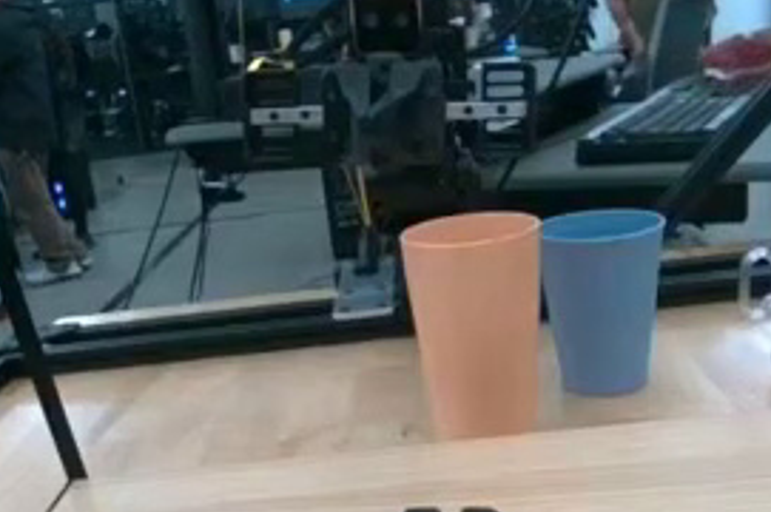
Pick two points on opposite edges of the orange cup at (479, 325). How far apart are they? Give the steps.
True size: about 6.8 cm
Edges: (416, 325), (539, 325)
Size in pixels = 539 - 416 = 123 px
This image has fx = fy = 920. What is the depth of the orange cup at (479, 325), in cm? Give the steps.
Distance = focal length * true size / size in pixels = 920 * 6.8 / 123 = 50.9 cm
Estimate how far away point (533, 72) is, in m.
0.558
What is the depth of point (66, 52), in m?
4.217
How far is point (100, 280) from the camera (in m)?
4.848
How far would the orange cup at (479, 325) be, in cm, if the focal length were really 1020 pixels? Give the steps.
Distance = focal length * true size / size in pixels = 1020 * 6.8 / 123 = 56.4 cm
